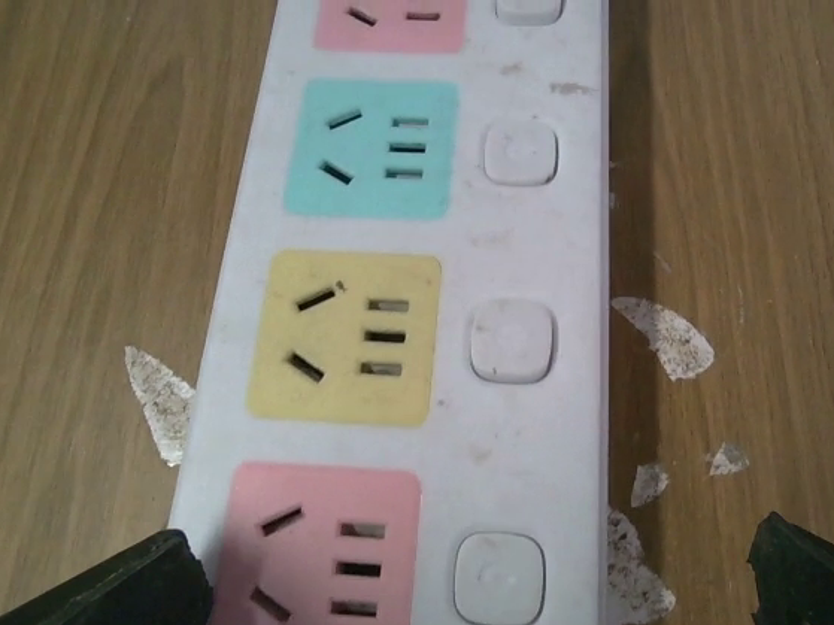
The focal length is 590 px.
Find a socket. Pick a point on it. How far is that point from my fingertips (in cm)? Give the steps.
Where the fingertips would meet: at (479, 561), depth: about 9.6 cm
Socket: at (373, 152), depth: about 12.2 cm
Ahead = object depth - fingertip depth = 12.2 - 9.6 = 2.6 cm
Right of the fingertips: about -2.2 cm
Down from the fingertips: about -7.6 cm
Straight-line distance = sqrt(ahead^2 + right^2 + down^2) = sqrt(2.6^2 + (-2.2)^2 + (-7.6)^2) = 8.3 cm
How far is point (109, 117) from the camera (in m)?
0.16
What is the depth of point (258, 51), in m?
0.17
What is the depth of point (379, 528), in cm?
10.0
